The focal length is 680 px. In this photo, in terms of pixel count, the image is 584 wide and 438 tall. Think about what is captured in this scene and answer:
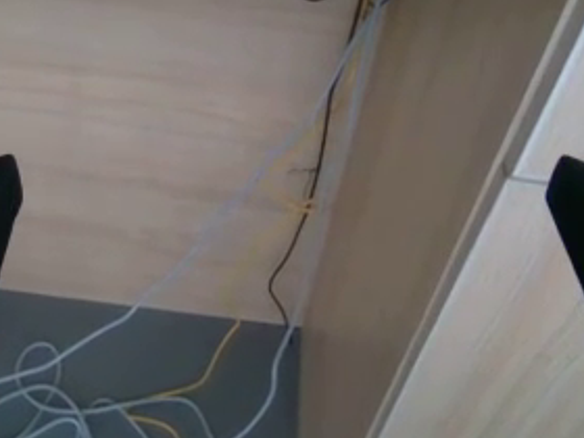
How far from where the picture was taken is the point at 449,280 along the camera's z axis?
1.758 feet

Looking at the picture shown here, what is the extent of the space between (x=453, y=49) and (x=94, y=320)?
34.97 inches

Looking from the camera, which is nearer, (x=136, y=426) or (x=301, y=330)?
(x=136, y=426)

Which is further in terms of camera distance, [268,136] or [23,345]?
[23,345]

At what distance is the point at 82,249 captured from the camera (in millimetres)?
1204

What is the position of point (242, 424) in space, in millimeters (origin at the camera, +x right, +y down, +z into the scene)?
(-85, 343, 1173)

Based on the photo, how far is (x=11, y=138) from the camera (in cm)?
103.8

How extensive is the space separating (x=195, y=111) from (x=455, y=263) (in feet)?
1.890

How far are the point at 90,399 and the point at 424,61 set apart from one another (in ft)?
2.673

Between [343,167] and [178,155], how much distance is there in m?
0.251

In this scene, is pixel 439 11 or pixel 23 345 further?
pixel 23 345

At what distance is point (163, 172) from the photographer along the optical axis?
108.5cm

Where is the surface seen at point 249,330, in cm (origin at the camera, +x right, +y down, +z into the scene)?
(-8.1, 20.4, 128.0)

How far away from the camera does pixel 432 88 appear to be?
0.636 meters

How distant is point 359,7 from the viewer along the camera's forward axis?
868mm

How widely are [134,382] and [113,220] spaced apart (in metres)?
0.284

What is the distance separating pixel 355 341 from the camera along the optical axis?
0.816 m

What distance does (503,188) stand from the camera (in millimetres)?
461

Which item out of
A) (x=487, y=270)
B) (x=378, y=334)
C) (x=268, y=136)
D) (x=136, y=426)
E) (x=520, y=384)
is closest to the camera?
(x=487, y=270)

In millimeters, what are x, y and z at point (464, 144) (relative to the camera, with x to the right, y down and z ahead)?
(128, -56, 534)

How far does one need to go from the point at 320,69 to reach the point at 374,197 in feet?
0.764

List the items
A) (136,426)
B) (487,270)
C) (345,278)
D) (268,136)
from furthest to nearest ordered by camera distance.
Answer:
(136,426)
(268,136)
(345,278)
(487,270)

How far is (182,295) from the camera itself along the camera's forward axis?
1273 millimetres
